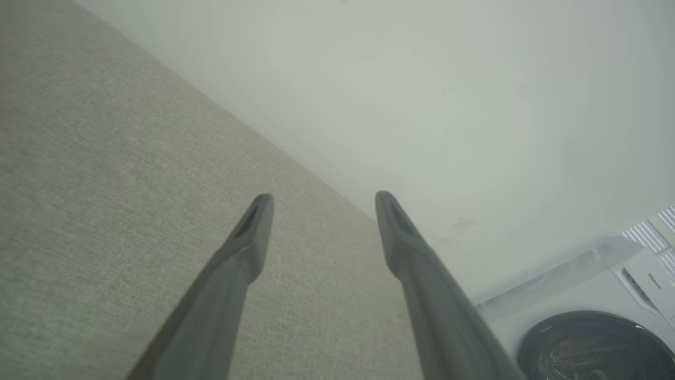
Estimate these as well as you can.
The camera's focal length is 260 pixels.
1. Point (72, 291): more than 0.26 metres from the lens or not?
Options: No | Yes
No
